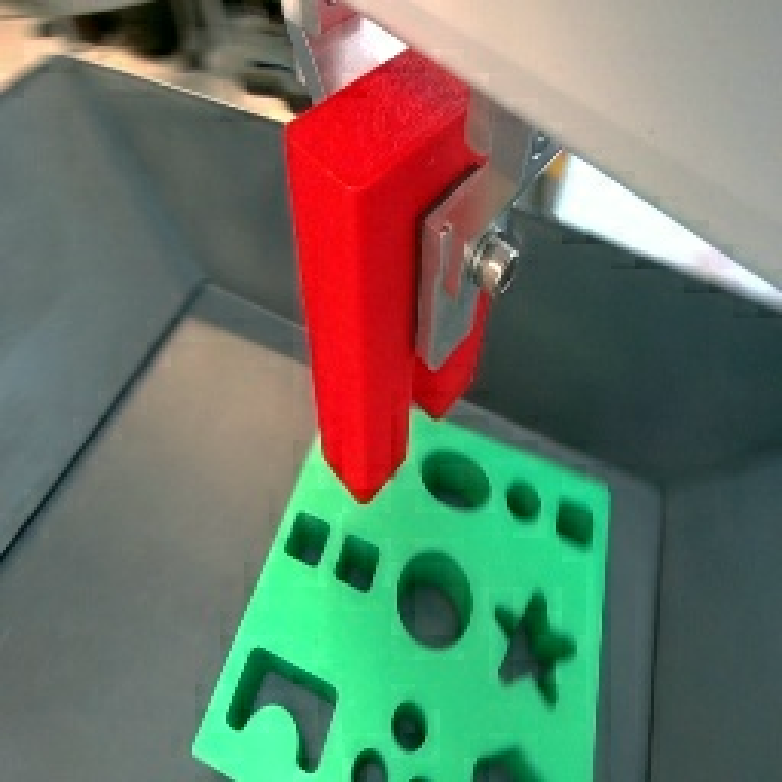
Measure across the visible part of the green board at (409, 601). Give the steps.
Actual size: about 23.7 cm
Edges: (255, 592), (600, 614)
Apparent size = sqrt((600 - 255)^2 + (614 - 592)^2) = 346 px
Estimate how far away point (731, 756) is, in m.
0.294
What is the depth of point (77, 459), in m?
0.425
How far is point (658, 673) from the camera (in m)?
0.349
